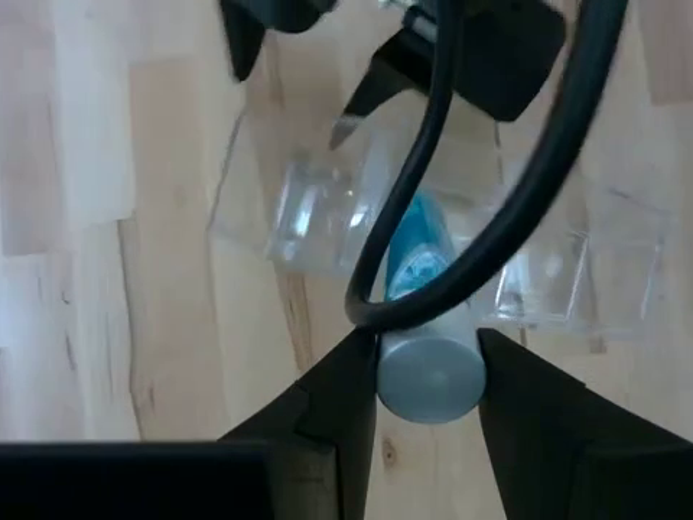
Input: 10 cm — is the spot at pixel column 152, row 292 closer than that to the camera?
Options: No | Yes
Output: No
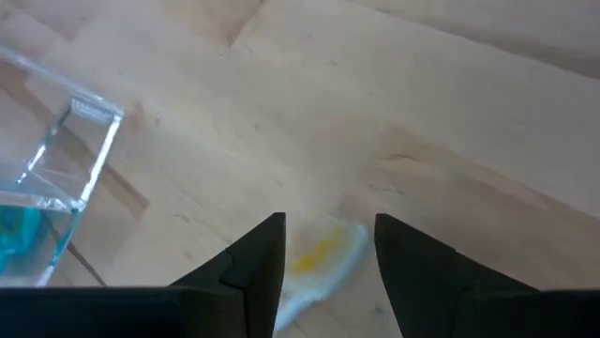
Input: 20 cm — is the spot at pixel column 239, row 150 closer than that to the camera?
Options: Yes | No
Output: Yes
